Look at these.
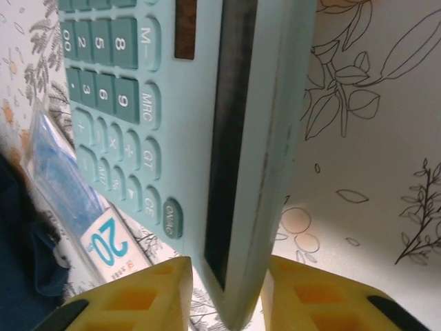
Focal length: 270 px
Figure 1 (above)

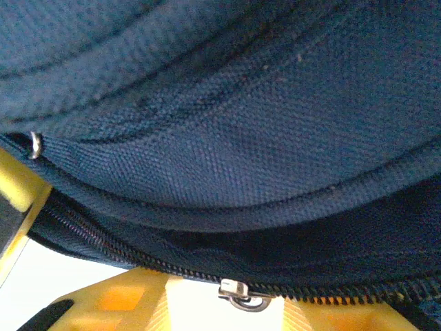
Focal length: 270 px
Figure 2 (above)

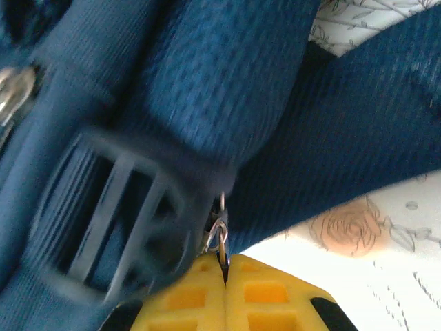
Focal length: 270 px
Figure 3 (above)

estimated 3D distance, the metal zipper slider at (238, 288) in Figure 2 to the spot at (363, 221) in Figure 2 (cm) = 3.6
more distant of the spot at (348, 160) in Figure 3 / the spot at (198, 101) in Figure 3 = spot at (348, 160) in Figure 3
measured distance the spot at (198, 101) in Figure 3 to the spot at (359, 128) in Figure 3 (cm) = 8.0
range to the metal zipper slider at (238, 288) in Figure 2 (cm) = 7.0
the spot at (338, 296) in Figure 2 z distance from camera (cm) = 6.2
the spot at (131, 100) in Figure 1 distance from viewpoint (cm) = 9.8
